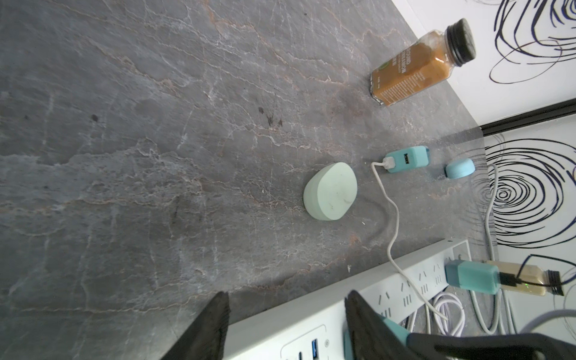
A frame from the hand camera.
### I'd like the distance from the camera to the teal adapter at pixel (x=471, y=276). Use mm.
Approx. 250 millimeters

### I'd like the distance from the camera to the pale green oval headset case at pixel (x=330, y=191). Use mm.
Approx. 175 millimeters

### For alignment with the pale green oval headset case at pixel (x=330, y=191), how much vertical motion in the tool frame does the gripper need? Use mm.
Up: 2 millimeters

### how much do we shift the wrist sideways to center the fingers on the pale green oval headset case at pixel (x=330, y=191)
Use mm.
Right: 38 millimeters

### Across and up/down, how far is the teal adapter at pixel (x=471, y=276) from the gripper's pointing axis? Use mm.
Right: 230 millimeters / down: 122 millimeters

